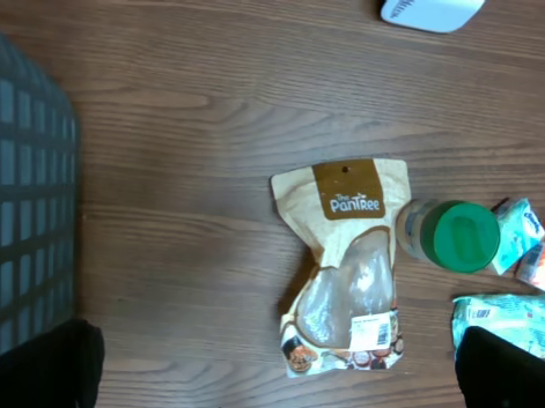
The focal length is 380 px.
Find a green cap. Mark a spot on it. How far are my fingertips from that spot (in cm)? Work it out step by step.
Where the fingertips would meet: at (272, 341), depth ≈ 9.5 cm
Green cap: at (458, 232), depth ≈ 34.0 cm
Forward = object depth − fingertip depth = 34.0 − 9.5 = 24.5 cm
Right of the fingertips ≈ 16.6 cm
Down from the fingertips ≈ -1.2 cm
Straight-line distance = √(forward² + right² + down²) = √(24.5² + 16.6² + (-1.2)²) = 29.6 cm
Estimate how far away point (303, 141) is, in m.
0.405
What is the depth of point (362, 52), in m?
0.405
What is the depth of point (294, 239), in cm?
41.1
